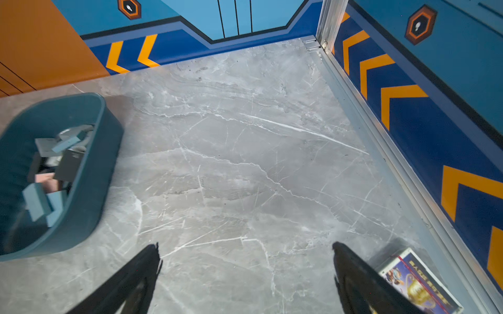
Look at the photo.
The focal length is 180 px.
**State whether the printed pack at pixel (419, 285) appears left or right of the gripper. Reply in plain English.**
Right, that's it.

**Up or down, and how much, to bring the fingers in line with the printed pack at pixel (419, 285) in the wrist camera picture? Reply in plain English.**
Just 11 cm down.

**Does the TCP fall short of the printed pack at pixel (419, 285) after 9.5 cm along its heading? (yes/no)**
no

